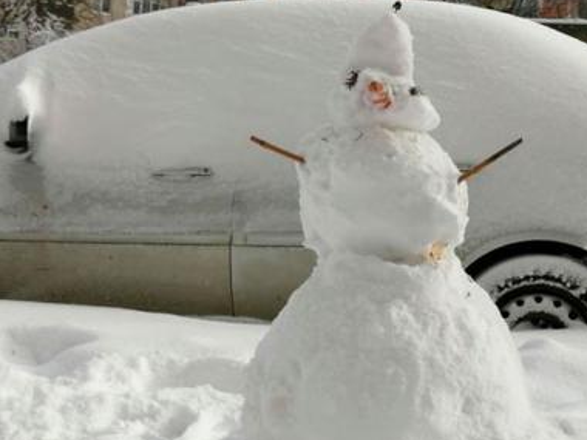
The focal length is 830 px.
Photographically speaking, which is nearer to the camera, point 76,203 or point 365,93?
point 365,93

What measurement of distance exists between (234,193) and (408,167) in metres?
1.74

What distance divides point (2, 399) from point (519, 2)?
3135 centimetres

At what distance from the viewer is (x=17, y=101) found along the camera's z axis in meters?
3.92

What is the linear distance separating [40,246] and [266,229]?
42.8 inches

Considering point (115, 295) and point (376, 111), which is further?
point (115, 295)

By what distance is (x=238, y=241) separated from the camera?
149 inches

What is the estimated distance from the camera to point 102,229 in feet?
12.8

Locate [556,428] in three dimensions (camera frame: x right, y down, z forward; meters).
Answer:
(0.81, 0.64, 2.58)

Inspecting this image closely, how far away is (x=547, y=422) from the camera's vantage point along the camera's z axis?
8.56 ft

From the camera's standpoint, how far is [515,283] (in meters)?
3.66

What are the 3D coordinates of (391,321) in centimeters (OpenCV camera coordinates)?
(25, 26, 213)

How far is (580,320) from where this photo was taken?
3657mm

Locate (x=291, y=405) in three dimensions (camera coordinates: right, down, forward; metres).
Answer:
(-0.01, 0.48, 2.16)

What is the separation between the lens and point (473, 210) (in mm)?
3657

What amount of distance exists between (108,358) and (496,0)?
34624 millimetres

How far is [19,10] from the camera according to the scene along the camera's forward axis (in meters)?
30.9

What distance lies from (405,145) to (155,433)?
1318 millimetres

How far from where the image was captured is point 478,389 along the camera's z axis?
220cm

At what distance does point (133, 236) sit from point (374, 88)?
1.95 meters

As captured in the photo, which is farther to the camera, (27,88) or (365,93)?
(27,88)
